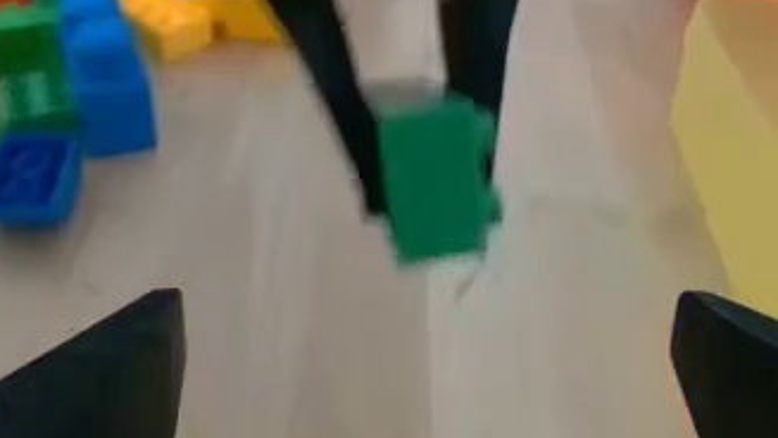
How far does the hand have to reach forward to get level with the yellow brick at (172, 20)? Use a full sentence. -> In the pointing direction, the distance still to close between the jaws and the yellow brick at (172, 20) is 31.1 centimeters.
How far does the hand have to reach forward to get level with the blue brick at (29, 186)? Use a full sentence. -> In the pointing direction, the distance still to close between the jaws and the blue brick at (29, 186) is 18.8 centimeters.
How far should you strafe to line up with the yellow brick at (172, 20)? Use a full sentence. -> For the fingers to line up with the yellow brick at (172, 20), the hand should shift 11.1 centimeters left.
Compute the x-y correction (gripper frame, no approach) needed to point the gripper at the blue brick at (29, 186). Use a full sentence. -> In the tool frame, pointing the fingers straight at the blue brick at (29, 186) calls for a shift of 14.3 centimeters left and 4.9 centimeters down.
